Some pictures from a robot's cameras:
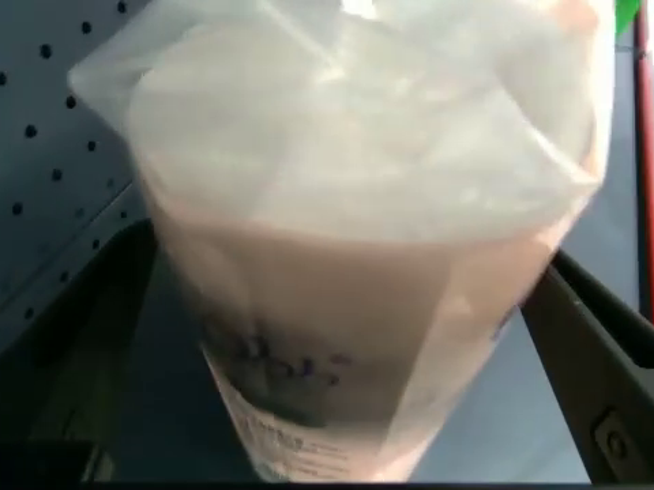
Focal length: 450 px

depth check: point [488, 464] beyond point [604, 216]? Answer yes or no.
No.

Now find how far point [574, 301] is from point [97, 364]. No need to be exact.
100 mm.

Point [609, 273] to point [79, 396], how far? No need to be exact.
285 mm.

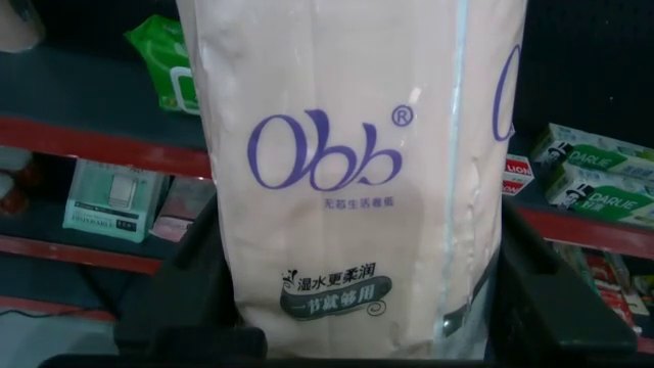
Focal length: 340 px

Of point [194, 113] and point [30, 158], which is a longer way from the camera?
Point [30, 158].

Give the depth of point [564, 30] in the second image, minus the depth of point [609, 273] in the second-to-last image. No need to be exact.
293 mm.

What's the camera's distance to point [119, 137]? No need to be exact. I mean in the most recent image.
421 mm.

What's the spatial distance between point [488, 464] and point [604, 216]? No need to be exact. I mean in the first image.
186 mm.

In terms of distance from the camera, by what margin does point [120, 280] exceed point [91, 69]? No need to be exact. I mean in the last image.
549 mm.

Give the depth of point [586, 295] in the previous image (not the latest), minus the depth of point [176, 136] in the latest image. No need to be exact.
-329 mm.

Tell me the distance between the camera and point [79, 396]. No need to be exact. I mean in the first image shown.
80 mm.

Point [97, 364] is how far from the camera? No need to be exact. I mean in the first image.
87 mm.

